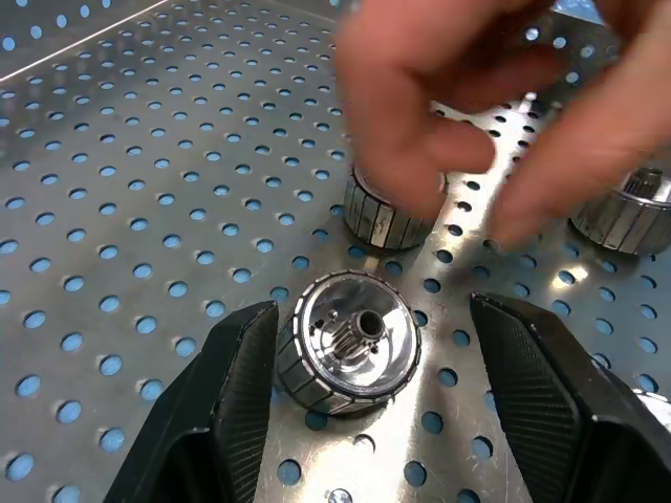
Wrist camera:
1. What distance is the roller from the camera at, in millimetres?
110
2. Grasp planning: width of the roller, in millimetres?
36
